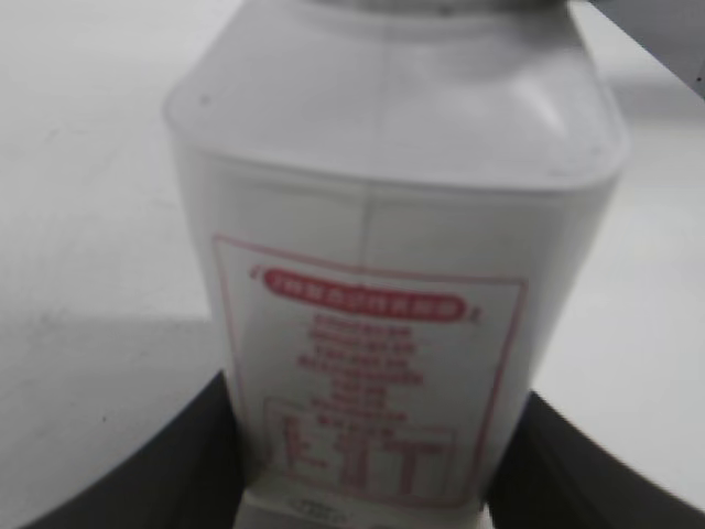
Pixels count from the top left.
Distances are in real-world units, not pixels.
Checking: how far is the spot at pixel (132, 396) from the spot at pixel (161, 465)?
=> About 5.9 cm.
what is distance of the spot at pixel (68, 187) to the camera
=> Somewhere near 18.3 cm.
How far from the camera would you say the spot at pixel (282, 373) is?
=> It's roughly 8.3 cm from the lens.
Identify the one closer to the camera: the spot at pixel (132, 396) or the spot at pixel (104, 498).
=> The spot at pixel (104, 498).
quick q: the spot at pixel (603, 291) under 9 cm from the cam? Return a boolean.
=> False
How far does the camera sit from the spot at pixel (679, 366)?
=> It's about 16.3 cm away.
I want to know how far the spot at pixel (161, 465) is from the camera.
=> The depth is 8.0 cm.
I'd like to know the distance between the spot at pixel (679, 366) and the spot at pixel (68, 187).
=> Around 20.2 cm.
